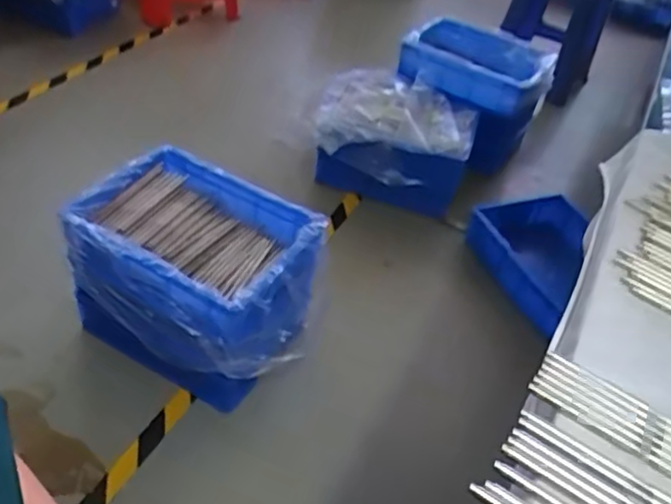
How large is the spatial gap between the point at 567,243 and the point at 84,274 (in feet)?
3.651

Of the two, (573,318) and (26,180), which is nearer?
(573,318)

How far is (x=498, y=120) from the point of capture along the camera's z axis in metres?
1.701

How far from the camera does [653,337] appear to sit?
526mm

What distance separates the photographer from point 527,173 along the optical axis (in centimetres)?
186.3

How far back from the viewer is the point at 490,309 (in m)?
1.520

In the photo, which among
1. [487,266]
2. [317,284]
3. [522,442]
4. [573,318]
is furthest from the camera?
[487,266]

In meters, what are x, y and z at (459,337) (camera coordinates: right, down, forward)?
(0.286, 0.198, 1.499)

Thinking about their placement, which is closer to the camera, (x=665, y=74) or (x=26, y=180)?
(x=665, y=74)

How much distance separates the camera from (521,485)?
0.417 m

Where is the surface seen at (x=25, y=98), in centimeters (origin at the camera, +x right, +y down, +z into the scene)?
(-83.6, -41.3, 175.4)

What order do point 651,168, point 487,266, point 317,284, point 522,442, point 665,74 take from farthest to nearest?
point 487,266
point 317,284
point 665,74
point 651,168
point 522,442

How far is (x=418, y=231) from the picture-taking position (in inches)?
65.23

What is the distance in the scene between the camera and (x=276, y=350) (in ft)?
3.921

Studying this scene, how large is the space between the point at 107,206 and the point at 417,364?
2.400ft

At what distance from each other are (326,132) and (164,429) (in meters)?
0.756

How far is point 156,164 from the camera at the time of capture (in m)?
1.257

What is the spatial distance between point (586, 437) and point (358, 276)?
44.61 inches

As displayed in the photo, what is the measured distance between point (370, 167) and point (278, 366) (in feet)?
2.112

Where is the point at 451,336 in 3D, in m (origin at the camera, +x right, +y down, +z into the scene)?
(0.267, 0.196, 1.504)

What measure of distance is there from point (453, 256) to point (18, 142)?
115.7 centimetres

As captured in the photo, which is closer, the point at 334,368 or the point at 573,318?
the point at 573,318

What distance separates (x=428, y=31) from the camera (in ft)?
5.438
